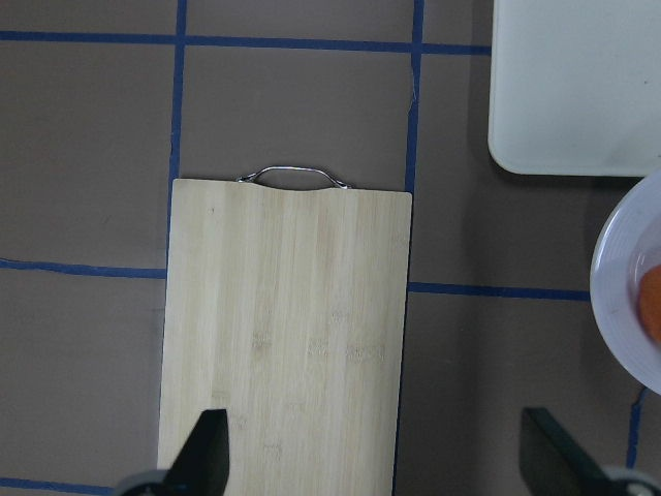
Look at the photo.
Seen from the wrist camera, the plate at 627,250 sits off the gripper axis vertically, at 2.4 centimetres up.
The side of the gripper that the plate at 627,250 is on is the right.
Looking down the gripper's axis, the fingertips are behind the plate at 627,250 by 29.9 centimetres.
